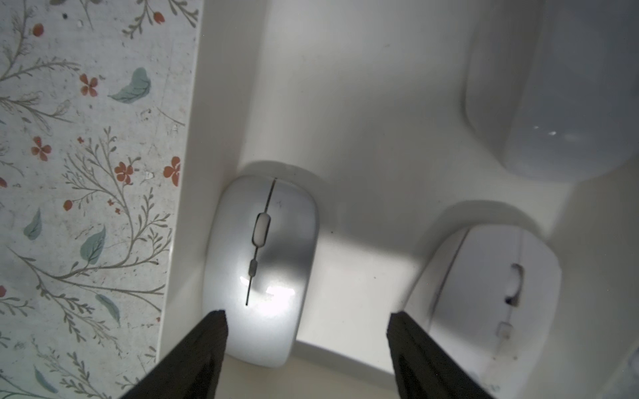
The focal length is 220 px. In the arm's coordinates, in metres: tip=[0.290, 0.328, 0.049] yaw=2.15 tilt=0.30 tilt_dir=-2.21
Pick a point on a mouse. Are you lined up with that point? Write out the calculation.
Mouse: pixel (262, 262)
Going straight down, the gripper lands at: (321, 275)
Error right in the picture: about -0.028 m
Error up in the picture: about 0.017 m
Picture right, in the arm's axes = (cos(yaw), sin(yaw)) = (cos(2.15), sin(2.15)) = (-0.547, 0.837)
Picture up, in the arm's axes = (-sin(yaw), cos(yaw)) = (-0.837, -0.547)
Move = error right * picture right + error up * picture up = -0.028 * (-0.547, 0.837) + 0.017 * (-0.837, -0.547) = (0.001, -0.033) m
New position = tip + move = (0.290, 0.328) + (0.001, -0.033) = (0.291, 0.295) m
Distance to move = sqrt(0.001^2 + (-0.033)^2) = 0.033 m
Lined up (within 0.02 m)? 0.033 >= 0.02, so no
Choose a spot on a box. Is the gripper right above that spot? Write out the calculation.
Box: pixel (363, 103)
Going straight down, the gripper lands at: (321, 275)
Error right in the picture: about 0.021 m
Error up in the picture: about 0.090 m
Picture right, in the arm's axes = (cos(yaw), sin(yaw)) = (cos(2.15), sin(2.15)) = (-0.547, 0.837)
Picture up, in the arm's axes = (-sin(yaw), cos(yaw)) = (-0.837, -0.547)
Move = error right * picture right + error up * picture up = 0.021 * (-0.547, 0.837) + 0.090 * (-0.837, -0.547) = (-0.087, -0.032) m
New position = tip + move = (0.290, 0.328) + (-0.087, -0.032) = (0.203, 0.296) m
Distance to move = sqrt((-0.087)^2 + (-0.032)^2) = 0.093 m
Lined up (within 0.02 m)? 0.093 >= 0.02, so no
